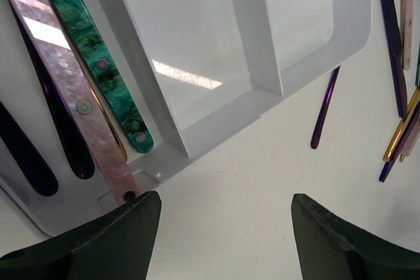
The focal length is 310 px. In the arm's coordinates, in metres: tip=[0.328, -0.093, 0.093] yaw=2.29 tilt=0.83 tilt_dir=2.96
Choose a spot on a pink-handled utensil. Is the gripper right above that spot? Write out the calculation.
Pink-handled utensil: at (68, 89)
Where the gripper would land: (187, 174)
Offset right in the picture ≈ -0.052 m
Offset up in the picture ≈ 0.054 m
Picture right, in the arm's axes = (cos(yaw), sin(yaw)) = (cos(2.29), sin(2.29)) = (-0.659, 0.752)
Picture up, in the arm's axes = (-sin(yaw), cos(yaw)) = (-0.752, -0.659)
Move = offset right × picture right + offset up × picture up = -0.052 × (-0.659, 0.752) + 0.054 × (-0.752, -0.659) = (-0.006, -0.075) m
Goal = tip + move = (0.328, -0.093) + (-0.006, -0.075) = (0.322, -0.168) m
Length of the move = √((-0.006)² + (-0.075)²) = 0.075 m
Lined up (within 0.02 m)? 0.075 ≥ 0.02, so no
